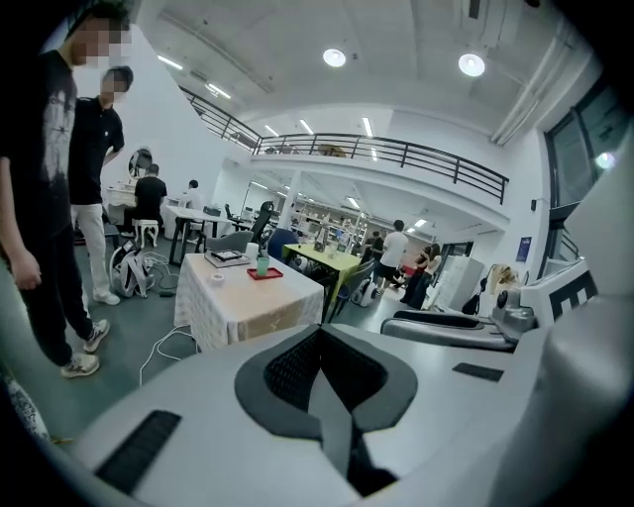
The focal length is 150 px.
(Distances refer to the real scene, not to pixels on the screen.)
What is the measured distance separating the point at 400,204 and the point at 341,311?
3951mm

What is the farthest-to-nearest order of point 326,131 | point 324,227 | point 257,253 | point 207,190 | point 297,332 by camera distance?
point 326,131
point 207,190
point 324,227
point 257,253
point 297,332

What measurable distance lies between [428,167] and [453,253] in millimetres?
4127

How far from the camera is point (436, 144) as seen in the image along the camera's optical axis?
250.5 cm

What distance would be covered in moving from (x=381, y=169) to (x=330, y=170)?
49.61 inches

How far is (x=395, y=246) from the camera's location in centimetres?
284.9

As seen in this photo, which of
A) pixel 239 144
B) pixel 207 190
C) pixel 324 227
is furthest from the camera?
pixel 239 144

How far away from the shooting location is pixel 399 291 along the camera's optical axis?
4.291m

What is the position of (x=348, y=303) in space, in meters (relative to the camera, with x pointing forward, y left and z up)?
(2.243, -0.467, -0.801)

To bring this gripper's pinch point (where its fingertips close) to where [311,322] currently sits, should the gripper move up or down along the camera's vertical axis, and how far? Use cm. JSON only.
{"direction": "down", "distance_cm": 39.8}

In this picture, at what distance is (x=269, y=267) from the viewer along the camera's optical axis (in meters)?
0.906

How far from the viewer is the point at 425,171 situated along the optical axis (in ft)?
8.607

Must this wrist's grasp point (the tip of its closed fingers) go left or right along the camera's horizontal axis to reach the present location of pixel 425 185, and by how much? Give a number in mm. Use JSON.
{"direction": "right", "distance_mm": 2258}

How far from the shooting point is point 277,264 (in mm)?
1039

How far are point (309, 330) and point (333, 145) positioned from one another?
468.2cm

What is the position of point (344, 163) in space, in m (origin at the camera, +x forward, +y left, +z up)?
(3.252, -0.621, 2.123)

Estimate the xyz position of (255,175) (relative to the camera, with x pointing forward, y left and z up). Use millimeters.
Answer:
(5466, 2580, 3139)

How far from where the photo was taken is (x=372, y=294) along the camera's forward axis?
87.71 inches

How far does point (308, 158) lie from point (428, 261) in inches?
153.09

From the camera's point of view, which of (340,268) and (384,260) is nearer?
(340,268)

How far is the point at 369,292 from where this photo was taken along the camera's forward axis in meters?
2.172

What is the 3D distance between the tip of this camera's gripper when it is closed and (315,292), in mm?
729

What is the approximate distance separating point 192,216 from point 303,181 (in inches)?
164.09

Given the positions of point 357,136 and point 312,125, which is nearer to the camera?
point 357,136

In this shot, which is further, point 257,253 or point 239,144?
point 239,144

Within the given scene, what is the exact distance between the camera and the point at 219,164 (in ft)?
8.891

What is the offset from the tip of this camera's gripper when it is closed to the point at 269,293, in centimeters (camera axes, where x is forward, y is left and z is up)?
(53.7, 22.7, -13.4)
